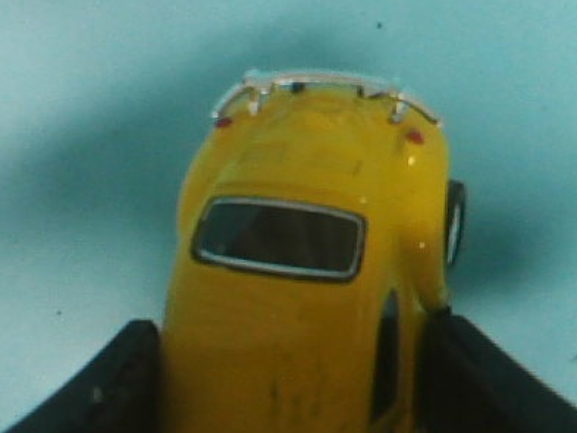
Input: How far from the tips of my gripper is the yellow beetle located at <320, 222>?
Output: 33 millimeters
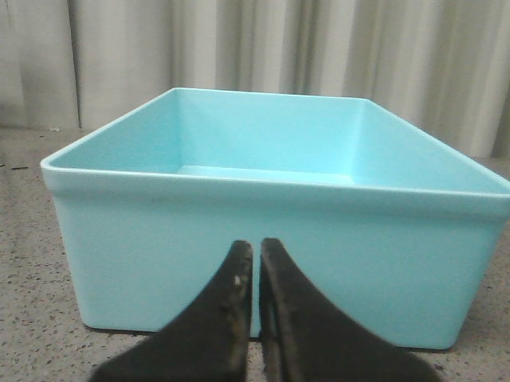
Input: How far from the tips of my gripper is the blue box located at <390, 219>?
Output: 102 millimeters
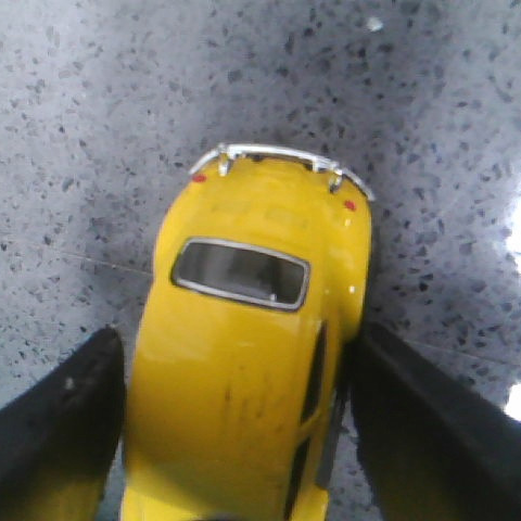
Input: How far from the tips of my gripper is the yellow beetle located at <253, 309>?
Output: 34 millimeters
